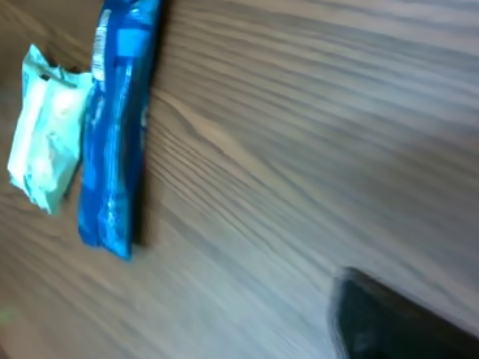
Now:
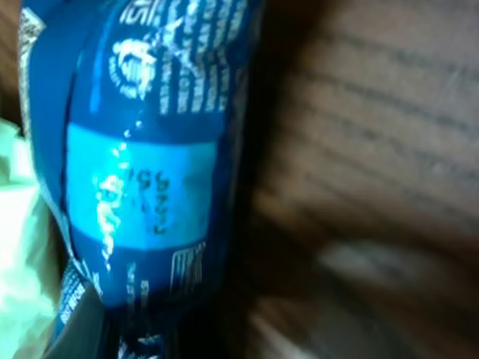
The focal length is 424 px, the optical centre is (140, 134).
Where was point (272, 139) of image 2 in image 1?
[158, 73]
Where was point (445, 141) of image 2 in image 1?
[192, 67]
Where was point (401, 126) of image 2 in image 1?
[184, 65]
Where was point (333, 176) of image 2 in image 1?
[172, 80]
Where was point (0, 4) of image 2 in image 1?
[61, 33]
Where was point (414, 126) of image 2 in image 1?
[186, 65]
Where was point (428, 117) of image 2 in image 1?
[189, 62]
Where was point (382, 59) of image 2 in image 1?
[180, 50]
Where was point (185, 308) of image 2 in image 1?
on the gripper
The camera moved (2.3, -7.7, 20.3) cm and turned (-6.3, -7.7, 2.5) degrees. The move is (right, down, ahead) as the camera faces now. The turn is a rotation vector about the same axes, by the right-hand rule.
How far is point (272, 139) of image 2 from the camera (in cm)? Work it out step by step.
Same point in image 1: (158, 73)
Lens distortion: small
With the camera's turn undone = (158, 73) rotated by (6.3, 7.7, -2.5) degrees = (213, 21)
Shift in y = 21 - 139 = -118 px
Pixels from centre = 21 - 134 = -113 px
Depth = (focal length · move down - pixels from centre · move ahead) / shift = (424 · (-7.7) - (-113) · 20.3) / (-118) = (-3264.8 - (-2293.9)) / (-118) = -970.9 / (-118) = 8.2 cm
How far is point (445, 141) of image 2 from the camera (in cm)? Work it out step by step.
Same point in image 1: (192, 67)
Lens distortion: small
With the camera's turn undone = (192, 67) rotated by (6.3, 7.7, -2.5) degrees = (249, 12)
Shift in x = 249 - 445 = -196 px
Pixels from centre = 249 - 140 = 109 px
Depth = (focal length · move right - pixels from centre · move ahead) / shift = (424 · 2.3 - 109 · 20.3) / (-196) = (975.2 - 2212.7) / (-196) = -1237.5 / (-196) = 6.3 cm
